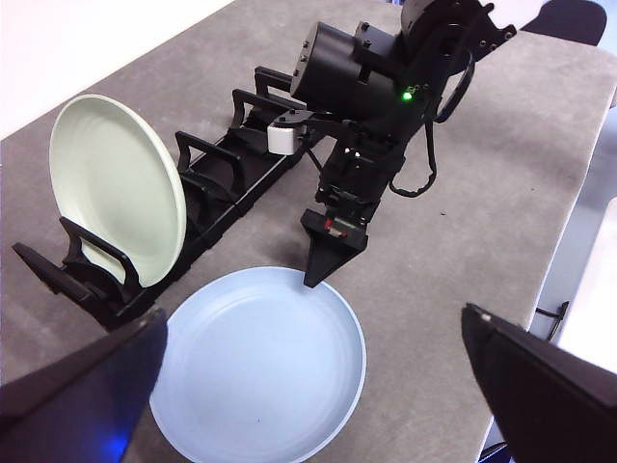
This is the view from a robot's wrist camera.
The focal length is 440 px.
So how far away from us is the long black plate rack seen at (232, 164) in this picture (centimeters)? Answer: 52.5 centimeters
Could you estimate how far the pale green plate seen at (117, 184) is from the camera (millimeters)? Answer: 471 millimeters
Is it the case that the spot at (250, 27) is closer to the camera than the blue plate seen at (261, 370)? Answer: no
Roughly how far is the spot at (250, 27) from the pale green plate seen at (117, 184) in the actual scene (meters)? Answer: 0.573 meters
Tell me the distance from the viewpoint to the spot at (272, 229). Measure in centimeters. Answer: 54.2 centimeters
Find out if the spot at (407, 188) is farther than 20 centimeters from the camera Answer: yes
